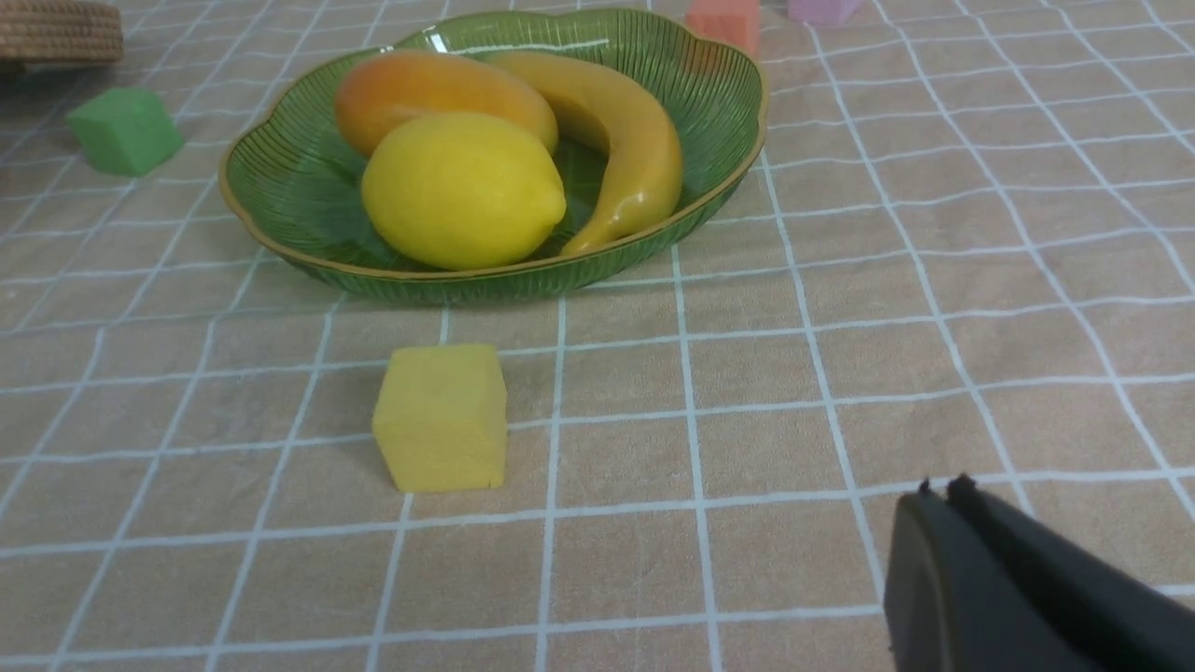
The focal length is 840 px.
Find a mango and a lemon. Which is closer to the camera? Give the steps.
Mango: pixel (404, 85), depth ≈ 36.8 cm
Lemon: pixel (462, 188), depth ≈ 32.8 cm
Comparison: 32.8 < 36.8
Closer to the camera: lemon
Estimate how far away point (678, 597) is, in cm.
24.8
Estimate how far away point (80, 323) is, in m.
0.376
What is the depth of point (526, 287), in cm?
32.6
